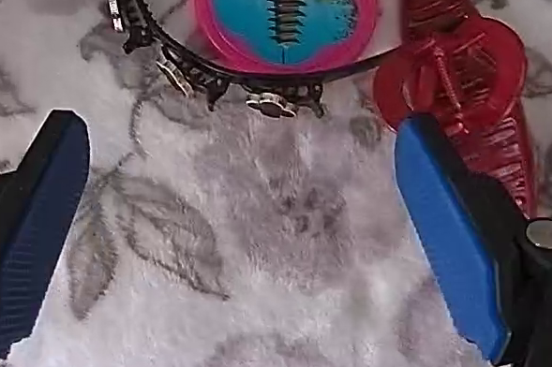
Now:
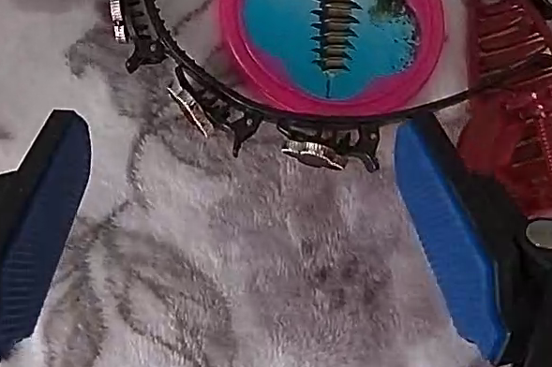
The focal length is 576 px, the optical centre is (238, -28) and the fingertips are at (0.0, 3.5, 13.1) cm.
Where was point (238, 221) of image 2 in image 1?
[217, 163]
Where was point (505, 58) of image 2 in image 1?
[431, 26]
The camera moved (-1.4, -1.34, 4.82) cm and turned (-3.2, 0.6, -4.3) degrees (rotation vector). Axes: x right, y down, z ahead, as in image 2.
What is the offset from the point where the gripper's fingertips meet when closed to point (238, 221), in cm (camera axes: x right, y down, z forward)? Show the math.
In image 1: (217, 163)
Lens distortion: too large to triangulate
Depth by eye ≈ 14.7 cm
Right of the camera ≈ 0.0 cm
Down from the camera ≈ 6.8 cm
From the fingertips = (right, down, depth) - fingertips = (0.0, 6.8, 14.7) - (0.0, 3.5, 13.1) = (0.0, 3.3, 1.6) cm
If I closed now, would that point be between the fingertips? no
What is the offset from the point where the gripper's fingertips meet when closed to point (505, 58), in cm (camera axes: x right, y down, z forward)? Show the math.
In image 1: (431, 26)
Lens distortion: too large to triangulate
Depth by eye ≈ 16.2 cm
Right of the camera ≈ 8.2 cm
Down from the camera ≈ 2.6 cm
From the fingertips = (right, down, depth) - fingertips = (8.2, 2.6, 16.2) - (0.0, 3.5, 13.1) = (8.2, -0.9, 3.1) cm
If I closed now, would that point be between the fingertips? no
